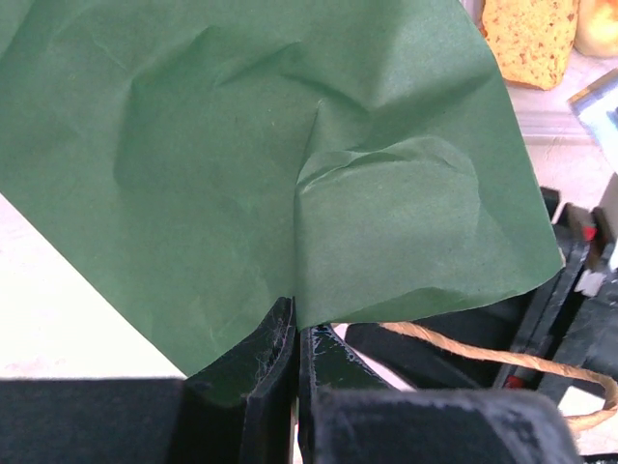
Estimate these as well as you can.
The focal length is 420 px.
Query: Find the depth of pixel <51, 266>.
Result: 332 mm
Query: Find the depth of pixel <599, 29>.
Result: 300 mm
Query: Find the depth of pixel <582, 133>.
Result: 344 mm
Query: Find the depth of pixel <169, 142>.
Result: 180 mm
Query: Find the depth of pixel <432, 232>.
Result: 117 mm
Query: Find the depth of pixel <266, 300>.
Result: 171 mm
